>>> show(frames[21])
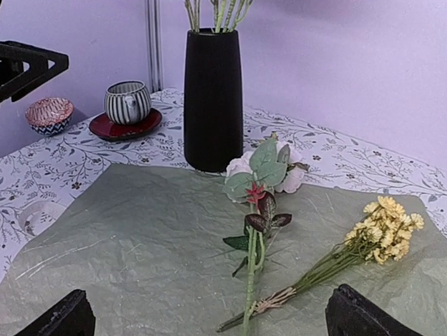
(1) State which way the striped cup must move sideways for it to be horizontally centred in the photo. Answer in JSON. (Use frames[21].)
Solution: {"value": "right"}
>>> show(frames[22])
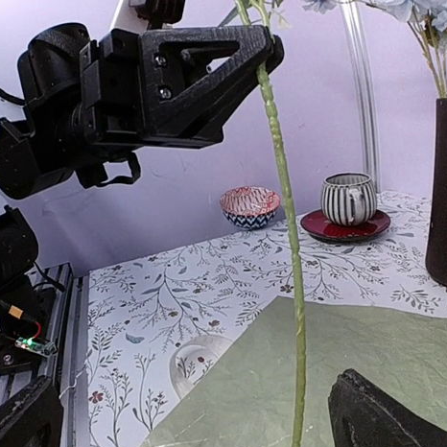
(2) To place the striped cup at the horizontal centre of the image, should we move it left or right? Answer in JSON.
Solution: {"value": "left"}
